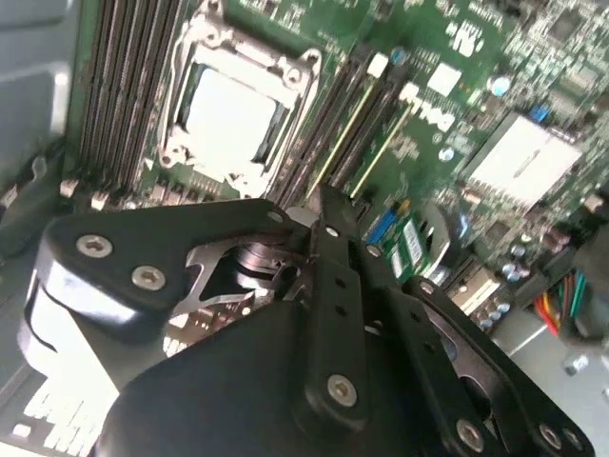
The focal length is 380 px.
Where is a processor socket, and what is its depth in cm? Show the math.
Pixel: (242, 104)
Edge pixels: (204, 174), (259, 42)
Apparent size = √((259 − 204)² + (174 − 42)²) = 143 px
Real size ≈ 8.4 cm
Depth = focal length × real size ÷ apparent size = 380 × 8.4 ÷ 143 = 22.3 cm
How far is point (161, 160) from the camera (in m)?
0.236
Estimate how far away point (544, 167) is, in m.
0.206
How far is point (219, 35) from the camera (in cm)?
19.1
